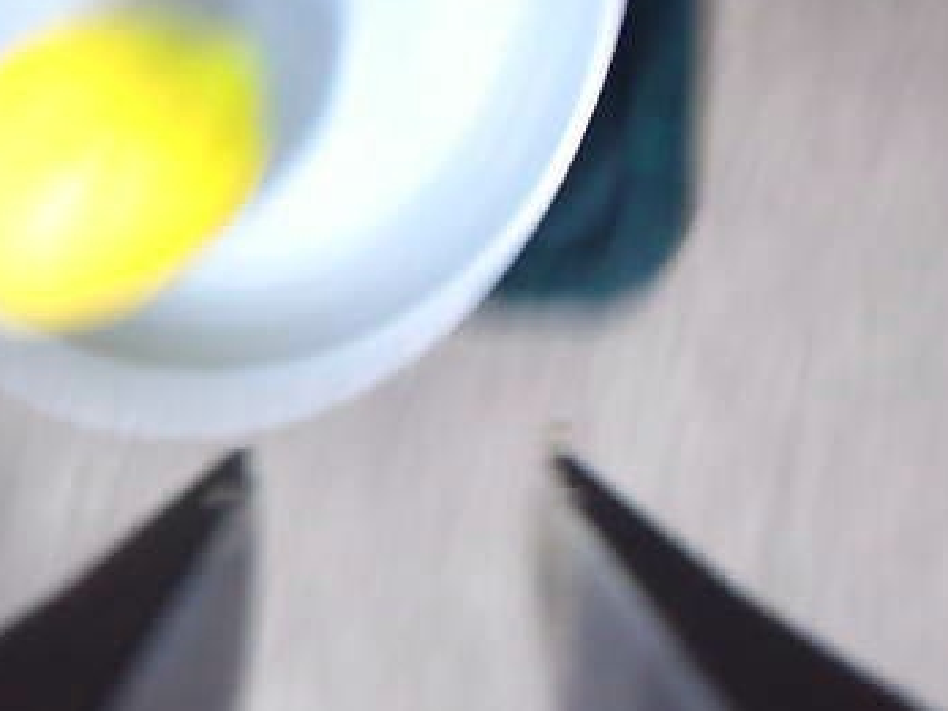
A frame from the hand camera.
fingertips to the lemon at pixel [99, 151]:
123 mm.
